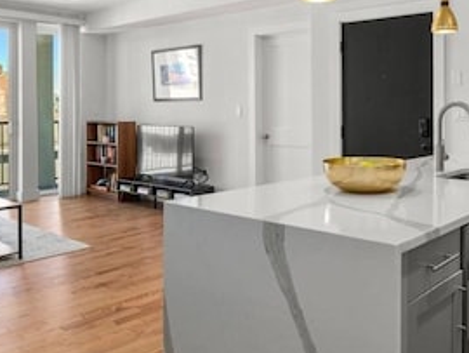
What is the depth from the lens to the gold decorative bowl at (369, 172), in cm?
213.1
